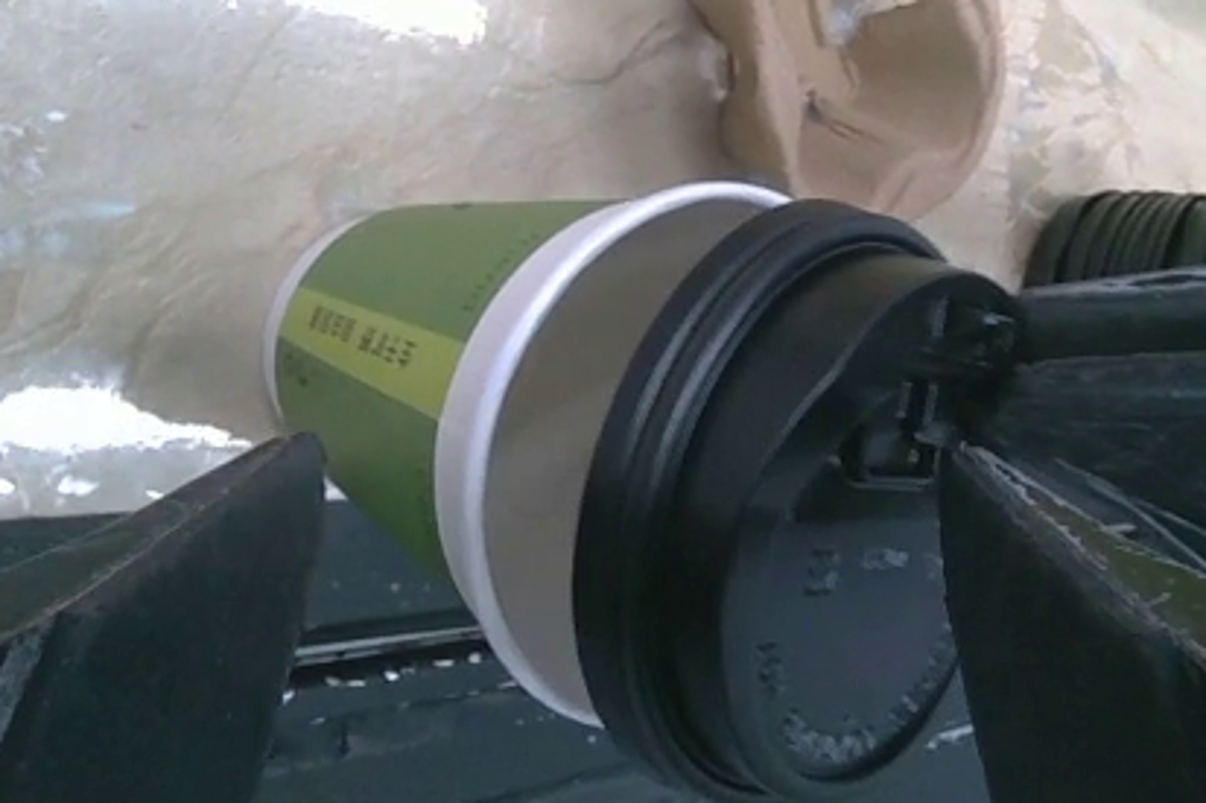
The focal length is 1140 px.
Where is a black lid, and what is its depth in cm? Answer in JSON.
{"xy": [760, 570], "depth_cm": 13.7}
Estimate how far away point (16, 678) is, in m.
0.079
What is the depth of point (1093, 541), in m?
0.106
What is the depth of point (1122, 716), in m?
0.087
